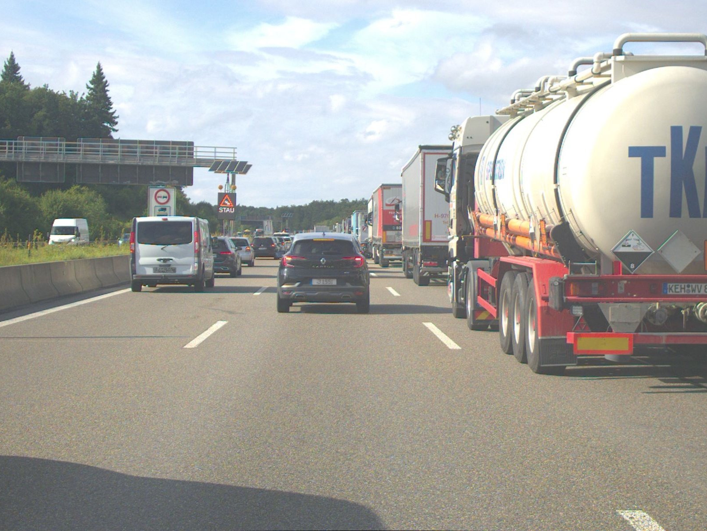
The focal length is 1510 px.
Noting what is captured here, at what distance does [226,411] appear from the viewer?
12942 millimetres

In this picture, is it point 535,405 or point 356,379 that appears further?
point 356,379

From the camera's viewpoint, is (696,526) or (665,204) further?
(665,204)

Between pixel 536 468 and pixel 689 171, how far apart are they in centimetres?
541

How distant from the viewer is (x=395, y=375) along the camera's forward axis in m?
16.5

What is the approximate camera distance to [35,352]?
19.1 meters

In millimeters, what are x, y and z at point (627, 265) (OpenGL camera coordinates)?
(2682, -2, -14831)

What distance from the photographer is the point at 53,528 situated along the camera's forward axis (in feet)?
25.8

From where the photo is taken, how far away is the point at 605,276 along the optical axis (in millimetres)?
15720

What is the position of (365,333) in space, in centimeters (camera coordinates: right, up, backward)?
(18, -102, -2300)

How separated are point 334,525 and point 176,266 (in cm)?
3086

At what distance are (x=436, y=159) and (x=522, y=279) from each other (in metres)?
23.1

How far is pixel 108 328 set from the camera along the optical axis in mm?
24136

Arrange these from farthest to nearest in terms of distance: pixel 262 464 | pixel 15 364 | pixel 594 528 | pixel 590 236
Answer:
1. pixel 15 364
2. pixel 590 236
3. pixel 262 464
4. pixel 594 528

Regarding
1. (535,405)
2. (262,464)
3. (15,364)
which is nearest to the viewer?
(262,464)

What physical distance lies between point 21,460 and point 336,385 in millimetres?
5423

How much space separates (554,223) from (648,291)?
3890mm

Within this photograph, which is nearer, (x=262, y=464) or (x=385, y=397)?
(x=262, y=464)

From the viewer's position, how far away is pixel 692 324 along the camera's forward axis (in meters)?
16.4

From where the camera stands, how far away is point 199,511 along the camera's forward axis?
8.45m

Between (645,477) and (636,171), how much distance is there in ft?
18.2

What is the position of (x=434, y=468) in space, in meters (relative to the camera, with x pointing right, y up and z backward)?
(0.53, -1.32, -9.94)

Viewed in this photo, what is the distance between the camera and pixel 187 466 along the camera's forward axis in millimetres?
9978
